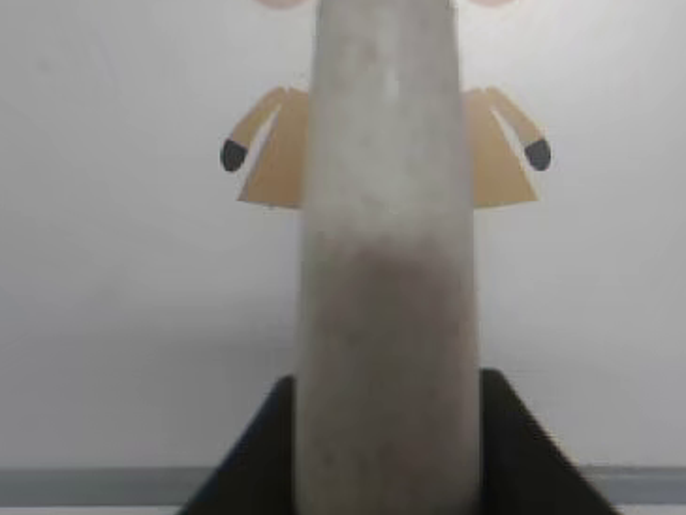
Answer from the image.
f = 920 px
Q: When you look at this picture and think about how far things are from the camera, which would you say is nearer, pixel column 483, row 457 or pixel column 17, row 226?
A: pixel column 483, row 457
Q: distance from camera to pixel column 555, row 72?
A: approximately 7.3 in
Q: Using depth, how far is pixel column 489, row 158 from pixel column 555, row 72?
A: approximately 0.9 in
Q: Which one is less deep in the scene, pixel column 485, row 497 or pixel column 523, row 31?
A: pixel column 485, row 497
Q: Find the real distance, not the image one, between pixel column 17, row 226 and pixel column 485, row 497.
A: approximately 5.5 in
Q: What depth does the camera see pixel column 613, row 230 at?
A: approximately 7.3 in
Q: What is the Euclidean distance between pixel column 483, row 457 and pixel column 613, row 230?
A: approximately 4.1 in
